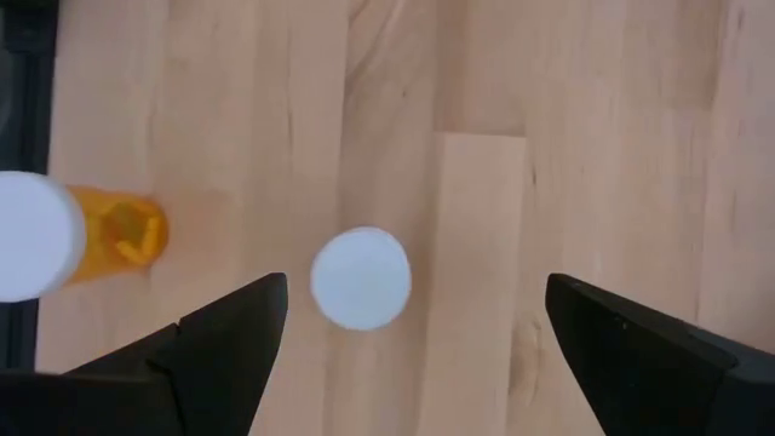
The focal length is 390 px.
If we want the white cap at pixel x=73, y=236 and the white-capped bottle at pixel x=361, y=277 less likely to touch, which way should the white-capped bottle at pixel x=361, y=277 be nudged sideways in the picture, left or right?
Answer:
right
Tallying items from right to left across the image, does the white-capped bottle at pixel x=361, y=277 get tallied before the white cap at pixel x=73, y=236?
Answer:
yes
